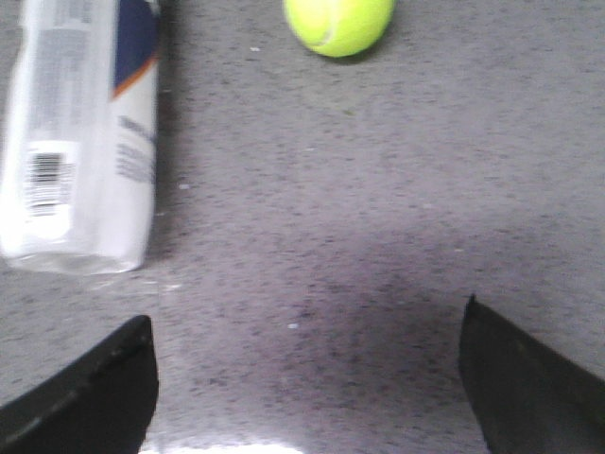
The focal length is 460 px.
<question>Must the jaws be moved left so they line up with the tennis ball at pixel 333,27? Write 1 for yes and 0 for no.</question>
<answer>0</answer>
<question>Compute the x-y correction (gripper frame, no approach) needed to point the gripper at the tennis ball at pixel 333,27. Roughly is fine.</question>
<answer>right by 2 cm, up by 8 cm</answer>
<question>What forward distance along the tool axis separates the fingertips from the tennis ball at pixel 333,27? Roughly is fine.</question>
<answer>~20 cm</answer>
